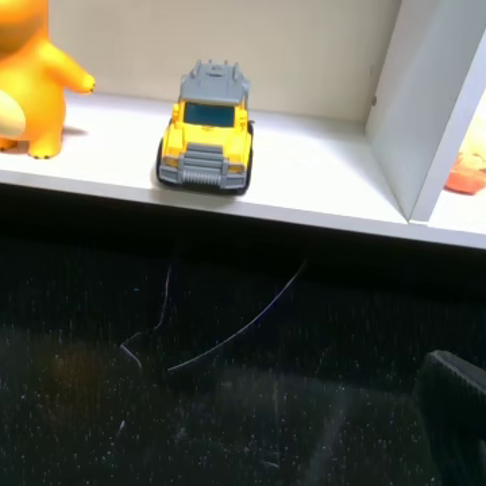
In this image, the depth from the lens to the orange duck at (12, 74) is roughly 11.7 in.
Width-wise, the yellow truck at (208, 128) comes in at 2.1 in.
